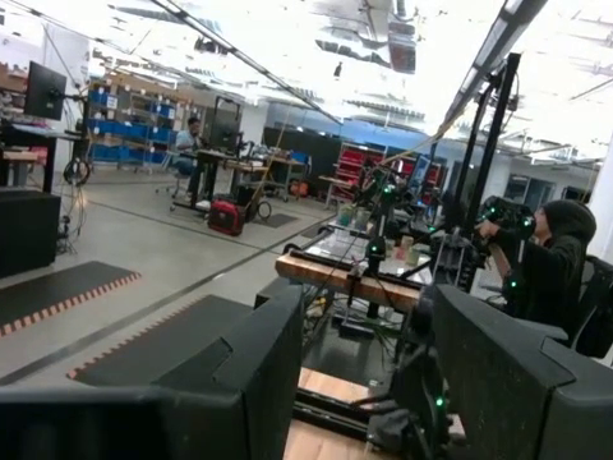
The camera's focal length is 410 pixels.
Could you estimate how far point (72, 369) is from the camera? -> Approx. 227.8 cm
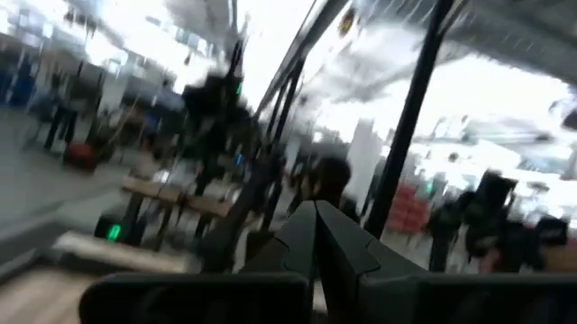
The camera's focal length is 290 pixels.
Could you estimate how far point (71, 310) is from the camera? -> Approx. 53.5 cm
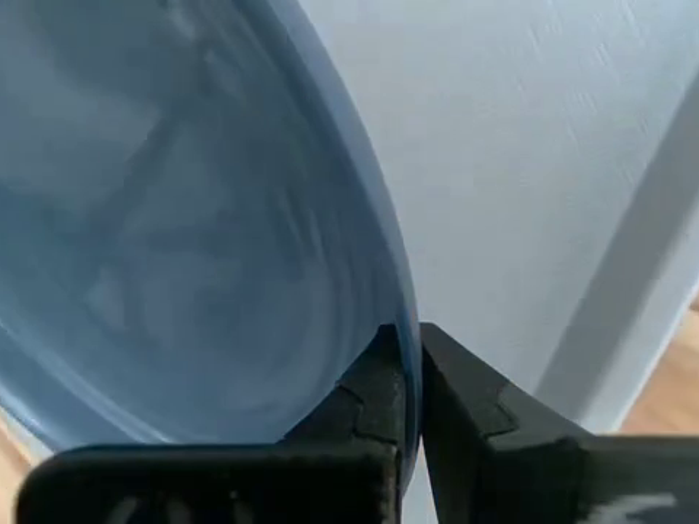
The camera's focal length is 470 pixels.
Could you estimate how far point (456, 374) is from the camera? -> Approx. 7.7 cm
